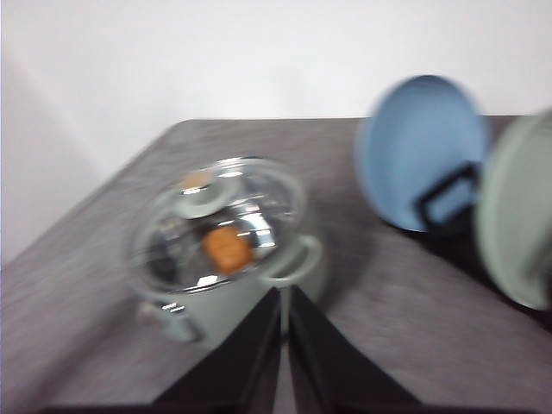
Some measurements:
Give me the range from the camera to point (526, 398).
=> 0.36 m
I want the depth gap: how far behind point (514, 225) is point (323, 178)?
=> 0.32 m
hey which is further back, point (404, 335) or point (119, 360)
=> Point (119, 360)
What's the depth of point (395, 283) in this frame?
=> 0.50 m
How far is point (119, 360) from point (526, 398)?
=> 0.48 m
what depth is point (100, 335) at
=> 0.58 m
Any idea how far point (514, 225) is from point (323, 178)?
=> 0.36 m
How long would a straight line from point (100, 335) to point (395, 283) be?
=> 0.43 m
